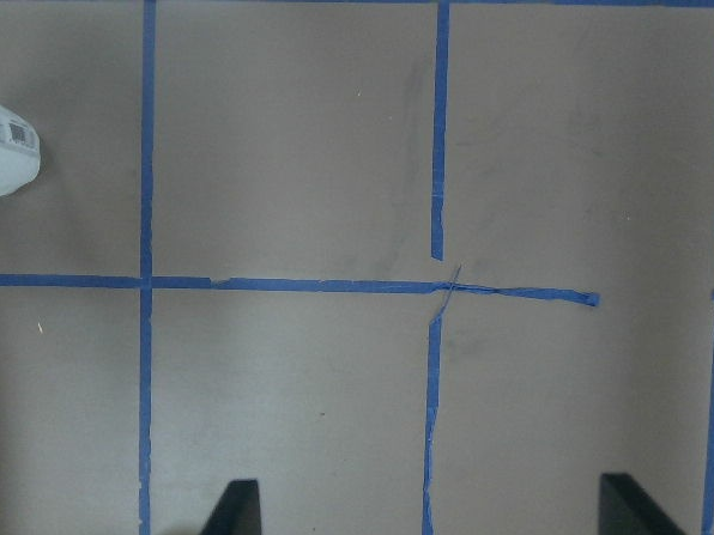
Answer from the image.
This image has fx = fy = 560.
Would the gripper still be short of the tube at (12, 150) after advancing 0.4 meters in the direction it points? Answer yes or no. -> no
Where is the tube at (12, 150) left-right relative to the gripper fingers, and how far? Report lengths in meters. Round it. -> left: 0.29
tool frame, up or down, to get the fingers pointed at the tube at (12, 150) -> up
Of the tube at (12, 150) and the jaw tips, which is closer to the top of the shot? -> the tube at (12, 150)
